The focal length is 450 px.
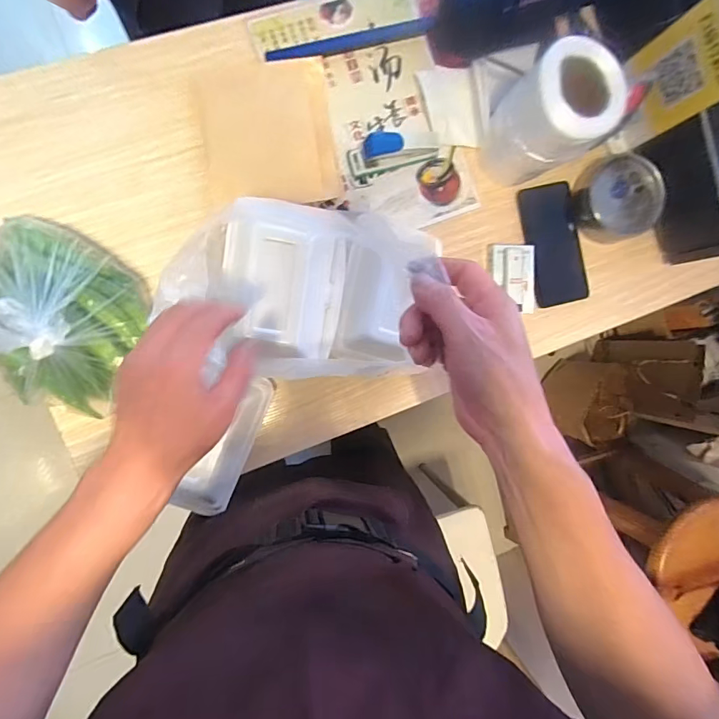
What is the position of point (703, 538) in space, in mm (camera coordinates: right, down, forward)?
(615, 320, 796)

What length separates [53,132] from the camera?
19.75 inches

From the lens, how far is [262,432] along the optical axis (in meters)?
0.555

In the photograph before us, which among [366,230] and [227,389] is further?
[366,230]

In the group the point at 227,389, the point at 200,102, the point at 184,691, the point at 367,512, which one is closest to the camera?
the point at 184,691

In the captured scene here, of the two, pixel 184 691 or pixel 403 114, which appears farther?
pixel 403 114

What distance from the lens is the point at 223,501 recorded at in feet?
1.719

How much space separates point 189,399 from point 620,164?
23.20 inches

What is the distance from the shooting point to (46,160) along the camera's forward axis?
1.654 feet

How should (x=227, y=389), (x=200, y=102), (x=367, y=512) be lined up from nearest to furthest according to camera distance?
(x=227, y=389)
(x=367, y=512)
(x=200, y=102)

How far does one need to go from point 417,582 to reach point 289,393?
287mm

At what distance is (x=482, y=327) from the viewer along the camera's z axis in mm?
283

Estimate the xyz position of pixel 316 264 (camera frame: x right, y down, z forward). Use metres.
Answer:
(-0.045, -0.101, 0.470)

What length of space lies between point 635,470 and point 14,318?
1320mm

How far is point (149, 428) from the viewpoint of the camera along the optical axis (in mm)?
302

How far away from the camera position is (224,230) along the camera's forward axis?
46.7 cm

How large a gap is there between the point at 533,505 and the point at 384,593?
0.126 meters

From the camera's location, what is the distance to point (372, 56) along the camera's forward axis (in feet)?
1.794

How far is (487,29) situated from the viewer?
51.6 centimetres

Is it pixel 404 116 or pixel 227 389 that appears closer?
pixel 227 389

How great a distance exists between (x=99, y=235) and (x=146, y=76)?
192 mm

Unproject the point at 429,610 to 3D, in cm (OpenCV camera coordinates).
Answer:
(5.0, 18.2, 32.2)

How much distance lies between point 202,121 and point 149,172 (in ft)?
0.287
